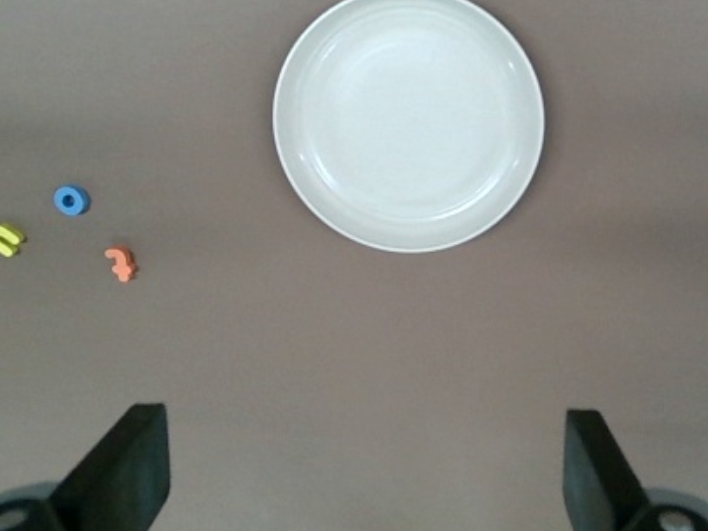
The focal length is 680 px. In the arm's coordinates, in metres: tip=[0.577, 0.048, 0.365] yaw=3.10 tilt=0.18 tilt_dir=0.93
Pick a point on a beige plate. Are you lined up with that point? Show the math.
Beige plate: pixel (409, 121)
Where the gripper would land: (446, 131)
Error right in the picture ≈ -0.028 m
Error up in the picture ≈ 0.008 m
Picture right, in the arm's axes = (cos(yaw), sin(yaw)) = (cos(3.10), sin(3.10)) = (-0.999, 0.042)
Picture up, in the arm's axes = (-sin(yaw), cos(yaw)) = (-0.042, -0.999)
Move = error right * picture right + error up * picture up = -0.028 * (-0.999, 0.042) + 0.008 * (-0.042, -0.999) = (0.028, -0.009) m
New position = tip + move = (0.577, 0.048) + (0.028, -0.009) = (0.605, 0.039) m
Distance to move = sqrt(0.028^2 + (-0.009)^2) = 0.029 m
Lined up (within 0.02 m)? 0.029 >= 0.02, so no
